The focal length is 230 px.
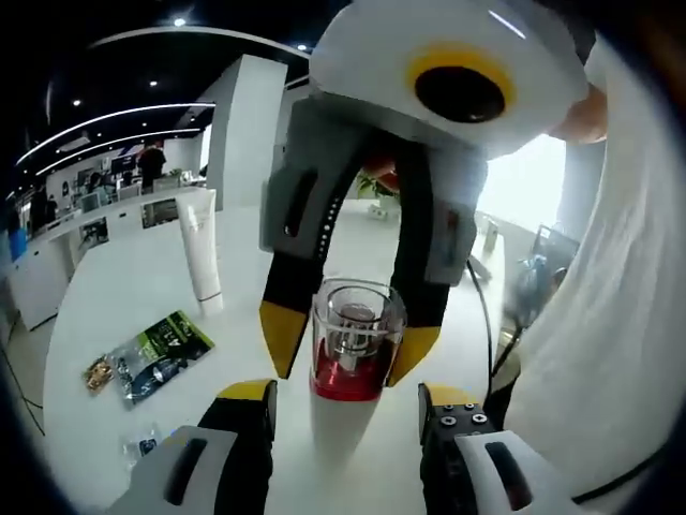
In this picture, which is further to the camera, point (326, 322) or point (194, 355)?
point (194, 355)

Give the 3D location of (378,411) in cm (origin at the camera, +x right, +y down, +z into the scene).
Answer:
(3.0, 14.0, 21.0)

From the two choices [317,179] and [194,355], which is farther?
[194,355]

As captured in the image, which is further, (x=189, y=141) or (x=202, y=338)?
(x=189, y=141)

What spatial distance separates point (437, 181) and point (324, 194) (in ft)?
0.163

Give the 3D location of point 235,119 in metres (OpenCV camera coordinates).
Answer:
(-1.337, -1.846, 1.892)

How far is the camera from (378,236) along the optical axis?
0.790 m

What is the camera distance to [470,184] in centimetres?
8.9

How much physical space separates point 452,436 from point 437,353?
0.255 metres

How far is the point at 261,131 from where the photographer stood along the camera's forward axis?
2229 mm

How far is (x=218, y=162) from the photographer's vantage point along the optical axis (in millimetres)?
2145

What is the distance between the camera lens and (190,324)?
0.899 ft

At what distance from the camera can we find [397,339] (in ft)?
0.335

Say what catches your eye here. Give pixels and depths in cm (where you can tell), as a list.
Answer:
- small packet (143, 443)
- dark green sachet (161, 352)
- white table (129, 279)
- clear cap (355, 343)
- white tube (200, 249): 25.6 cm

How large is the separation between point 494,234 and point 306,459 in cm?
107.3

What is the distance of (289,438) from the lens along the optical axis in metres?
0.170

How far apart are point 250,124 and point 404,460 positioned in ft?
10.029

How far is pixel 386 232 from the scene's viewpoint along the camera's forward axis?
34.05 inches
